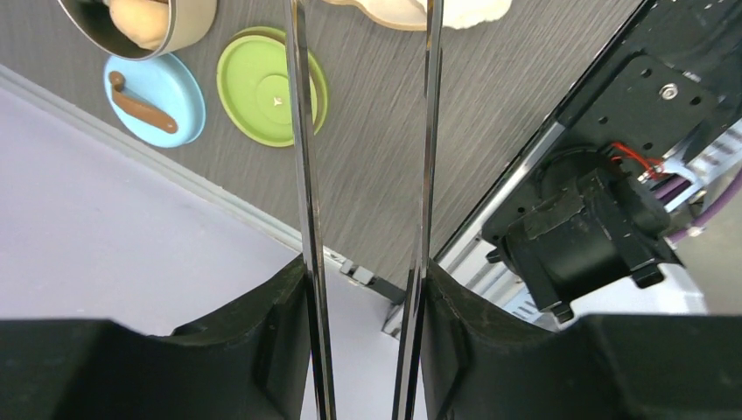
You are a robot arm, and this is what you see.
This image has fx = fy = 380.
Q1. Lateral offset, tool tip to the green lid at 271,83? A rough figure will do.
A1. 9 cm to the left

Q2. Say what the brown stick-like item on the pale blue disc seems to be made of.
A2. Probably wood

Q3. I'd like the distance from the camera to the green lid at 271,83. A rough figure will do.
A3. 35 cm

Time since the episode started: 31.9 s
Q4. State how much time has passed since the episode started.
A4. 31.9 s

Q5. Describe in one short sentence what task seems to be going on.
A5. A robot gripper seems to be handling or about to handle kitchen-like items on a table, though the exact task is unclear.

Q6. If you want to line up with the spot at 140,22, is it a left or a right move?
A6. left

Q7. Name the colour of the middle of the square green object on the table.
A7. Green, but it's round, not square

